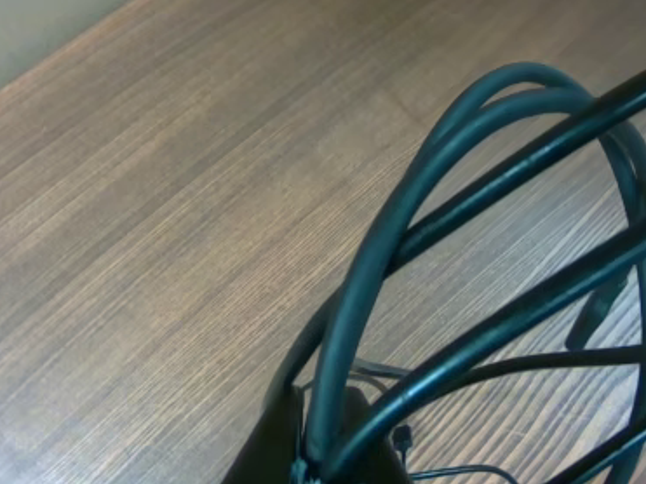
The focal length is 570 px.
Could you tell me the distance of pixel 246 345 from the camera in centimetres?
46.2

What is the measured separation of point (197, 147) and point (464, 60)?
27.7cm

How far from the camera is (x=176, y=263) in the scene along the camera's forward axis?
0.49 meters

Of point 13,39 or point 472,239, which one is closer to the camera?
point 472,239

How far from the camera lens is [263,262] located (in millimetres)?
488

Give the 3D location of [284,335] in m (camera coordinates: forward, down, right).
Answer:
(0.462, 0.075, -0.031)

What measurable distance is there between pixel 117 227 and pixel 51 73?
0.660 ft

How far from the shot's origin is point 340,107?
54.3cm

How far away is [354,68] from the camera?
55.9cm

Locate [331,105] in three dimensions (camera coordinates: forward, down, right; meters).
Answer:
(0.545, -0.133, 0.009)

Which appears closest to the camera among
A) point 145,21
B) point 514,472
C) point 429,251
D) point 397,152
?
point 514,472

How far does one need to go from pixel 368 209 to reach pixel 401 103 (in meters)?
0.12

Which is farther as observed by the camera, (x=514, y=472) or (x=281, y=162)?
(x=281, y=162)

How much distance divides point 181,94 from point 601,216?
409 mm

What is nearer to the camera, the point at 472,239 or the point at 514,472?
the point at 514,472

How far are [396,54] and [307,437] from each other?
537 mm

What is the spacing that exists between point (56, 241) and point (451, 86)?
1.305 ft

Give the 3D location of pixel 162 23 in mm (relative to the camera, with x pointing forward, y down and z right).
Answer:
(596, -235, -172)

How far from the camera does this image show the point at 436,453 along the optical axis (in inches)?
16.72

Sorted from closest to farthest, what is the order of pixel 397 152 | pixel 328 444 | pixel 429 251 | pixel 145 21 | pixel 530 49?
1. pixel 328 444
2. pixel 429 251
3. pixel 397 152
4. pixel 530 49
5. pixel 145 21

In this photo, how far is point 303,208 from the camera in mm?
505

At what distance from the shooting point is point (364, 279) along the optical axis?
86 mm

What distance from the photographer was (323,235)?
0.49m
